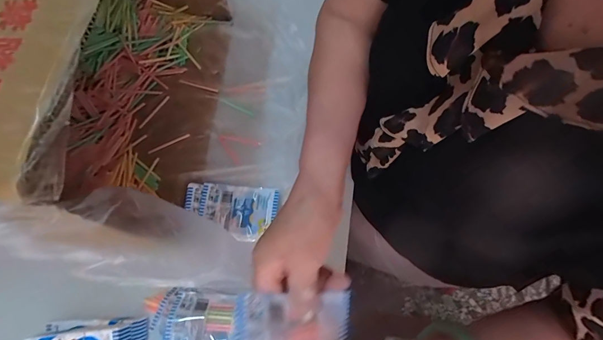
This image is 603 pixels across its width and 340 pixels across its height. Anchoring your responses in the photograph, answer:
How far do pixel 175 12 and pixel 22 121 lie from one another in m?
0.392

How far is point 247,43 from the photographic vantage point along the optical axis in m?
0.497

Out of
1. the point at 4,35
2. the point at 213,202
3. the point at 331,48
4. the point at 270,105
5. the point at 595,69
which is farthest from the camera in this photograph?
the point at 270,105

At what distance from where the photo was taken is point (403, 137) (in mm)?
296

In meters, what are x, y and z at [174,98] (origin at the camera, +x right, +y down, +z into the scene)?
(-0.191, -0.108, 0.473)

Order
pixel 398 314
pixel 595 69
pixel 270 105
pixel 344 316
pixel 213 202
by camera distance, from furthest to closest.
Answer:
pixel 398 314 > pixel 270 105 > pixel 213 202 > pixel 344 316 > pixel 595 69

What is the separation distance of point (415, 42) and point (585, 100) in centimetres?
12.6

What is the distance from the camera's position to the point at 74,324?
0.376 m

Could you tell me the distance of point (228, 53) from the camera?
0.495 meters

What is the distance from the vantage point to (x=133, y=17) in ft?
1.567

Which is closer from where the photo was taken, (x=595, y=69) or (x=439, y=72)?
(x=595, y=69)

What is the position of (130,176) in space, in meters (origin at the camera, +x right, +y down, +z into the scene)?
(-0.234, 0.009, 0.431)

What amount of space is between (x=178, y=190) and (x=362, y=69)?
0.286m

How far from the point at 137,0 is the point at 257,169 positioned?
13.01 inches

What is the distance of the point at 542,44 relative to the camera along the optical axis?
0.619ft

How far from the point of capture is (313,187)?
0.876 ft

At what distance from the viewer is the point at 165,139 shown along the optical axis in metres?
0.456

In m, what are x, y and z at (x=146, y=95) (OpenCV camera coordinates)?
(-0.234, -0.113, 0.475)

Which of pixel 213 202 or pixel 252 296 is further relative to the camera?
pixel 213 202

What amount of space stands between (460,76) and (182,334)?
1.261ft

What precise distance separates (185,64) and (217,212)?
242mm

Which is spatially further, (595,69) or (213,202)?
(213,202)

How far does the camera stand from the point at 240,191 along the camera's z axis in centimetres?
43.1
